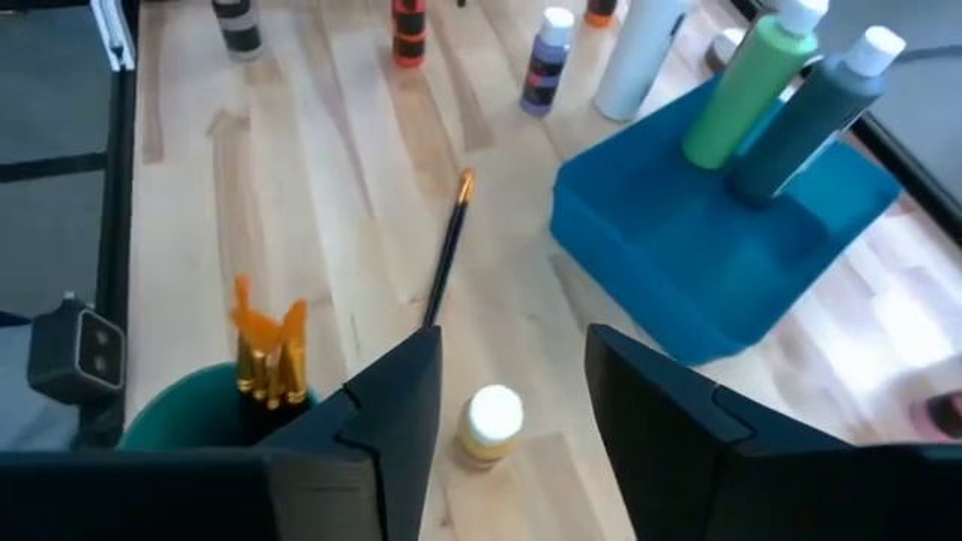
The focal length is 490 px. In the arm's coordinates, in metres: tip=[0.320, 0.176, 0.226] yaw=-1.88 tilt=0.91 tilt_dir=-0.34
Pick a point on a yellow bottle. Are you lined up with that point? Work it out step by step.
Yellow bottle: at (492, 418)
Spot straight below the gripper: (479, 487)
Error right in the picture: about 0.002 m
Error up in the picture: about 0.020 m
Picture right, in the arm's axes = (cos(yaw), sin(yaw)) = (cos(-1.88), sin(-1.88)) = (-0.304, -0.953)
Picture up, in the arm's axes = (-sin(yaw), cos(yaw)) = (0.953, -0.304)
Move = error right * picture right + error up * picture up = 0.002 * (-0.304, -0.953) + 0.020 * (0.953, -0.304) = (0.018, -0.008) m
Target = tip + move = (0.320, 0.176) + (0.018, -0.008) = (0.338, 0.168) m
Length of the move = sqrt(0.018^2 + (-0.008)^2) = 0.01970 m
Lined up (within 0.02 m)? 0.01970 < 0.02, so yes
